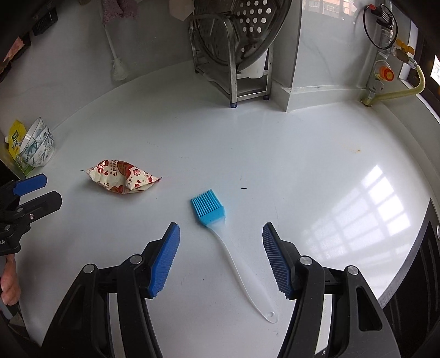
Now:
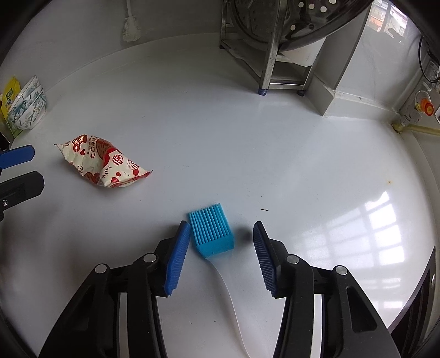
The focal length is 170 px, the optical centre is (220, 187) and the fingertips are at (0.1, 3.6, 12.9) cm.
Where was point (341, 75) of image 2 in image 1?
[293, 74]
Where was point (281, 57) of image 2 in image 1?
[240, 74]
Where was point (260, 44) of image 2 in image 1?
[224, 67]
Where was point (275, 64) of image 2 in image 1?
[237, 81]
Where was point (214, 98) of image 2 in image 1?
[197, 118]
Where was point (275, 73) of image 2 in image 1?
[240, 87]
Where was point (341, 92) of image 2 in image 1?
[297, 87]
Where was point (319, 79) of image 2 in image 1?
[277, 82]
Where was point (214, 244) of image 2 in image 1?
[211, 214]
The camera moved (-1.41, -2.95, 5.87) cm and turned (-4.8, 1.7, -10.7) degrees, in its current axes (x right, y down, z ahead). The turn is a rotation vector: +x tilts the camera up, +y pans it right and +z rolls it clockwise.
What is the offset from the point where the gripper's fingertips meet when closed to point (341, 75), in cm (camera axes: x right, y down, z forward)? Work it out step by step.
Same point in image 1: (293, 74)
Lens distortion: too large to triangulate
Estimated depth: about 14.4 cm
Right of the camera: about 16.1 cm
Down from the camera: about -14.9 cm
From the fingertips = (right, down, depth) - fingertips = (16.1, -14.9, 14.4) - (0.1, 3.6, 12.9) = (16.0, -18.5, 1.5) cm
Between the fingers? no
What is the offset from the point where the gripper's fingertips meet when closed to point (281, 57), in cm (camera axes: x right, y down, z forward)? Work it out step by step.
Same point in image 1: (240, 74)
Lens distortion: too large to triangulate
Estimated depth: about 14.8 cm
Right of the camera: about 7.2 cm
Down from the camera: about -15.6 cm
From the fingertips = (right, down, depth) - fingertips = (7.2, -15.6, 14.8) - (0.1, 3.6, 12.9) = (7.1, -19.2, 1.9) cm
Between the fingers? no
